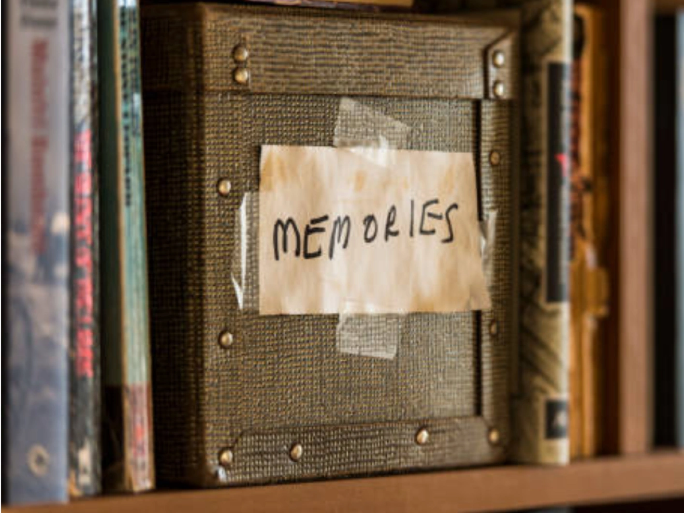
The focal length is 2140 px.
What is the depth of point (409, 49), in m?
0.86
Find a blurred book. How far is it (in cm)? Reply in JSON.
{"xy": [83, 244], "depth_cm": 78.6}
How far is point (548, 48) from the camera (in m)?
0.89
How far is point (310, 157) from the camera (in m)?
0.84
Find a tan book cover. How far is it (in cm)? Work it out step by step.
Position in the image: (588, 229)
Opposite edges: (584, 454), (591, 7)
Size in the image = √((591 − 584)² + (454 − 7)²) = 447 px
Real size ≈ 19.3 cm
Distance = focal length × real size / size in the image = 2140 × 19.3 / 447 = 92.4 cm
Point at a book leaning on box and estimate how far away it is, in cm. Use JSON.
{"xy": [123, 244], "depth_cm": 79.8}
